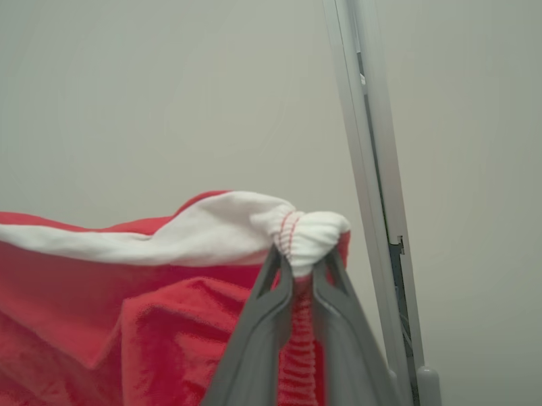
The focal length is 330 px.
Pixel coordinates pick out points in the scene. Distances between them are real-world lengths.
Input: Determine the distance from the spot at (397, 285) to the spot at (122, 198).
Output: 63.2 cm.
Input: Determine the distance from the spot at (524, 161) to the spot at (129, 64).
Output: 74.7 cm.
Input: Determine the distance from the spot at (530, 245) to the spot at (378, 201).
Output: 24.5 cm.
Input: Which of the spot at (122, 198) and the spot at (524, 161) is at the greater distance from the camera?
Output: The spot at (122, 198).
